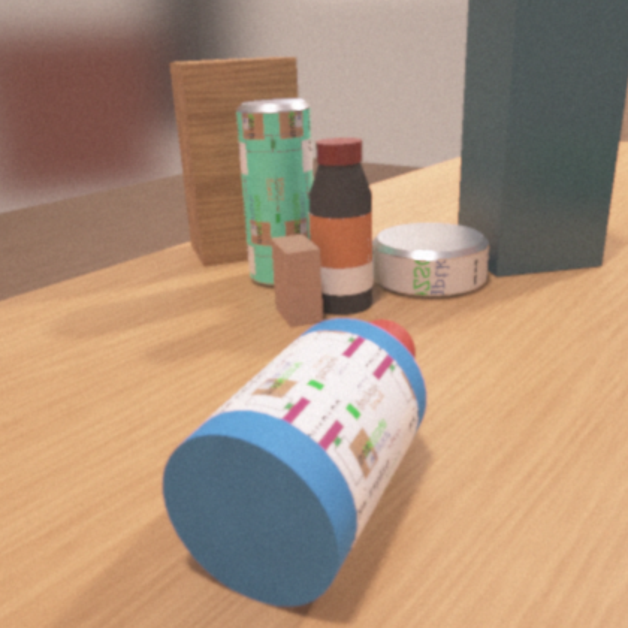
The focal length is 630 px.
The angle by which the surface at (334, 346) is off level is 4°.
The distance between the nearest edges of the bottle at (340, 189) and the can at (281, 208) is 2.6 cm.
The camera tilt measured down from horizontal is 23°.
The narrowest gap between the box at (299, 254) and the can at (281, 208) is 3.3 cm.
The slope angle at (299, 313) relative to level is 90°.
